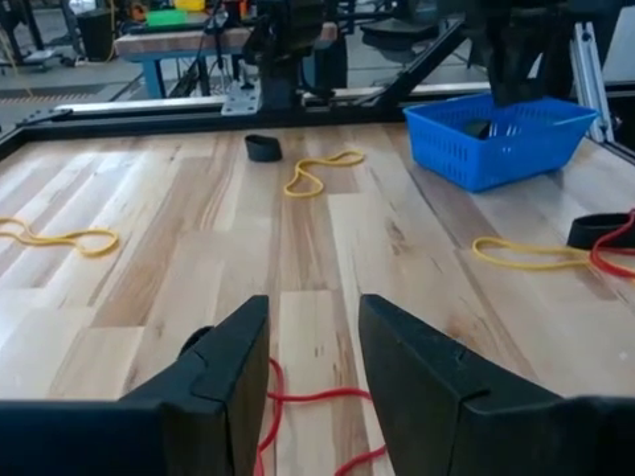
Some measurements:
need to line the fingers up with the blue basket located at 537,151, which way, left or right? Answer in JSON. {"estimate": "right"}
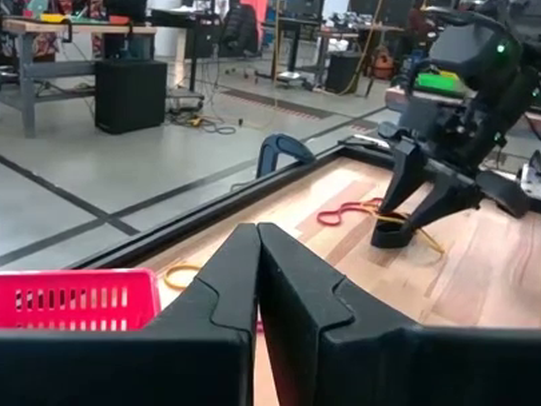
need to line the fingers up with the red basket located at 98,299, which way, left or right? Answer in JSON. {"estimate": "left"}
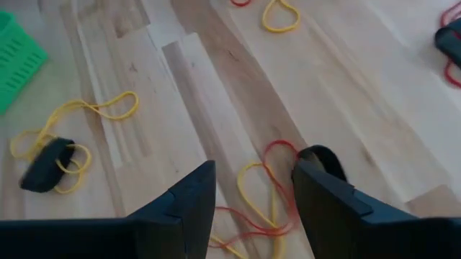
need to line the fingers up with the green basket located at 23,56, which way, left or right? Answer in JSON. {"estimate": "left"}
